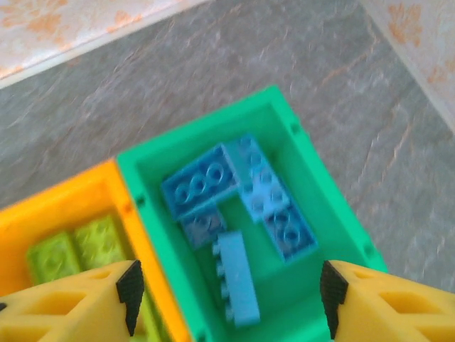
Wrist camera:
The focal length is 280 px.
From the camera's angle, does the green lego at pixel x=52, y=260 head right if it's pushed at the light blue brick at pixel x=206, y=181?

Yes

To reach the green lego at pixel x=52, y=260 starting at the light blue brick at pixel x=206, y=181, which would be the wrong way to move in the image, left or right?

Right

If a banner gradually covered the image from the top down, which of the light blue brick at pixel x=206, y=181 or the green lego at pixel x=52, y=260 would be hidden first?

The light blue brick

